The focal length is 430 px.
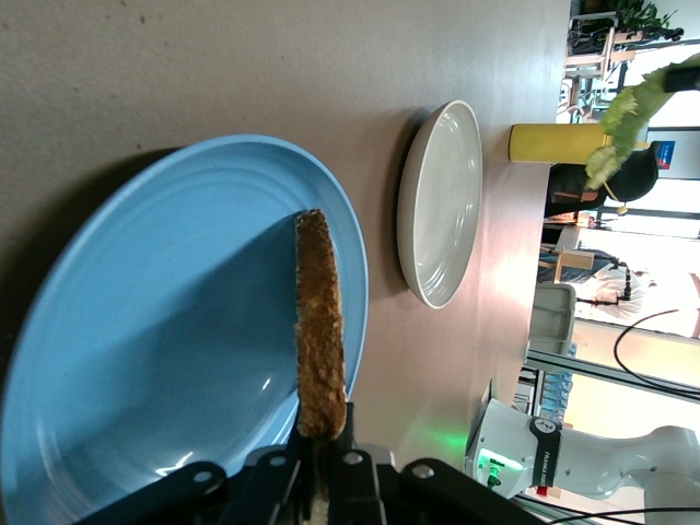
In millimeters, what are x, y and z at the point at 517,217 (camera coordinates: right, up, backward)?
(356, 108, -914)

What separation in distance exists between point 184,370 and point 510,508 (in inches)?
5.67

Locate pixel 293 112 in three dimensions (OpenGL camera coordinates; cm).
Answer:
(-3.2, 8.4, -22.8)

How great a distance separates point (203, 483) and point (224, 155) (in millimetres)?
121

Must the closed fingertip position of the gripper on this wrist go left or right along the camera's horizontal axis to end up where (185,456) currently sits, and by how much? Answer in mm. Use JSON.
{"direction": "left", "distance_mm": 65}

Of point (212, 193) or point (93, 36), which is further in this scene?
point (212, 193)

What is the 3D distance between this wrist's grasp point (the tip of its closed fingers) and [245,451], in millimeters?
75

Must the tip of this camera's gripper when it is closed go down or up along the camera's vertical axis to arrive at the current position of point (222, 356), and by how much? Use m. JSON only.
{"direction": "up", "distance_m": 0.019}

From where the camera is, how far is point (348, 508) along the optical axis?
0.09 meters

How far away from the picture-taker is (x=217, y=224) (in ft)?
0.60

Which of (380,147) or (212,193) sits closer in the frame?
(212,193)

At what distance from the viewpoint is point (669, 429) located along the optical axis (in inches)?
30.49

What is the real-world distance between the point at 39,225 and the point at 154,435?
97 mm

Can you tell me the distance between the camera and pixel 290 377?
0.795 ft

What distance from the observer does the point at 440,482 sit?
0.342ft

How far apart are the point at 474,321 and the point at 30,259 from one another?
629 millimetres

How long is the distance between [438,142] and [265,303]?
0.851 feet

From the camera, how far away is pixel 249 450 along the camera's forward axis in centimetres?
21.7

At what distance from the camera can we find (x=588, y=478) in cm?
73.9

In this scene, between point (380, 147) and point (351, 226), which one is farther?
point (380, 147)

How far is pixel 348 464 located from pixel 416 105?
0.32m

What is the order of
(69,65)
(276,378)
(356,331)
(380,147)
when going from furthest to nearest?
(380,147) > (356,331) > (276,378) > (69,65)

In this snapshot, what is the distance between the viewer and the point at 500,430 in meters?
0.82

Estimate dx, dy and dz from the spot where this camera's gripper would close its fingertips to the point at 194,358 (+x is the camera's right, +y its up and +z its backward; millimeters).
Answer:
(-62, 21, -27)

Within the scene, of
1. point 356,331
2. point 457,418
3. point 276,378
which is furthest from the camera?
point 457,418

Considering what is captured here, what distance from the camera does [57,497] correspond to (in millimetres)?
137

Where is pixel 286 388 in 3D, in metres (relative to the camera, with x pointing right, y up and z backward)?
(-0.038, -0.069, -0.239)
